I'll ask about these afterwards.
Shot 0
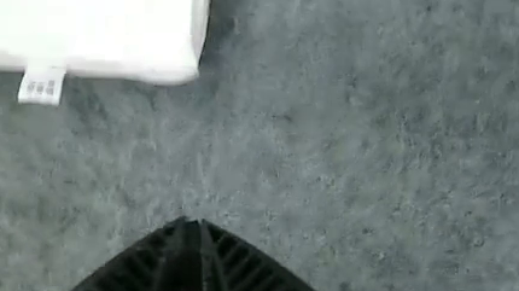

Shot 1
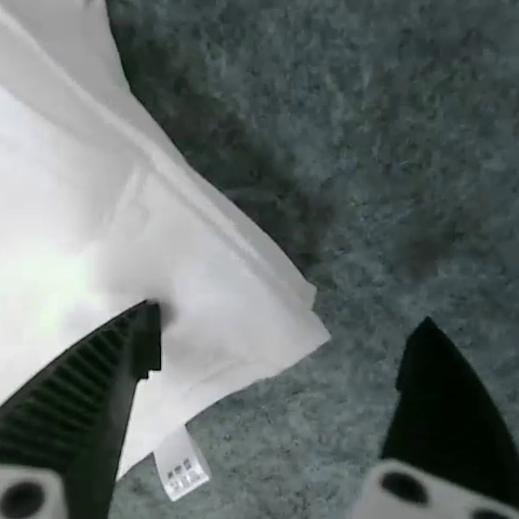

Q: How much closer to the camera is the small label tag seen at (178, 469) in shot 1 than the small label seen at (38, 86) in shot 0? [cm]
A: 6.7
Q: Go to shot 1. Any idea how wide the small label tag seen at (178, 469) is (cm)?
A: 1.4
